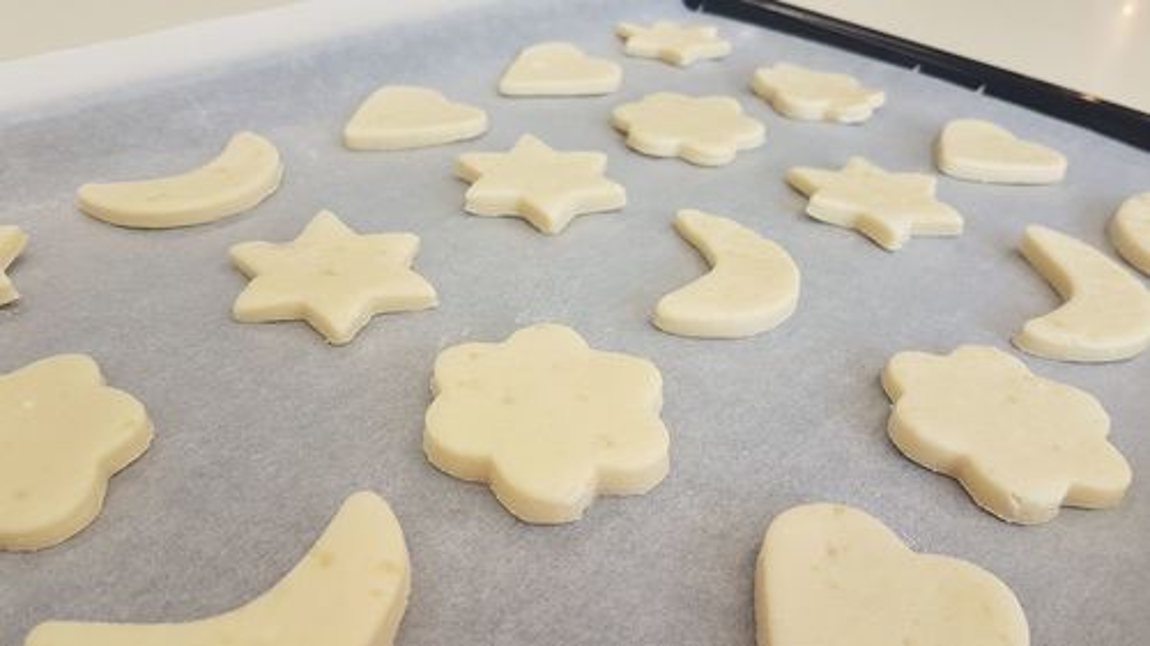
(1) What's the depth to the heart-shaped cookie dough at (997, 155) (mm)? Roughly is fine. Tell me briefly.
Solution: Somewhere near 481 millimetres.
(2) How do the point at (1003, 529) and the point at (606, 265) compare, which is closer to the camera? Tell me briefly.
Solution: The point at (1003, 529), by the look of it.
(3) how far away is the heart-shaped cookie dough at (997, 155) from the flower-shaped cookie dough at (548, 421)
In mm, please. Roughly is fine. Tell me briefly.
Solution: About 225 millimetres, straight-line.
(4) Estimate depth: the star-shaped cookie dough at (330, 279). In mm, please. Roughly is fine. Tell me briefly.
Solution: Estimated at 383 millimetres.
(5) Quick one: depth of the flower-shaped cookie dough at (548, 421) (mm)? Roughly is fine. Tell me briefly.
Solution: Roughly 335 millimetres.
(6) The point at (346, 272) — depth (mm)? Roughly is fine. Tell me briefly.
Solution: The camera is 386 millimetres from the point at (346, 272).
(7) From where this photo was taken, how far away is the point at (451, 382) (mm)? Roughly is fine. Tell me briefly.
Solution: Estimated at 347 millimetres.
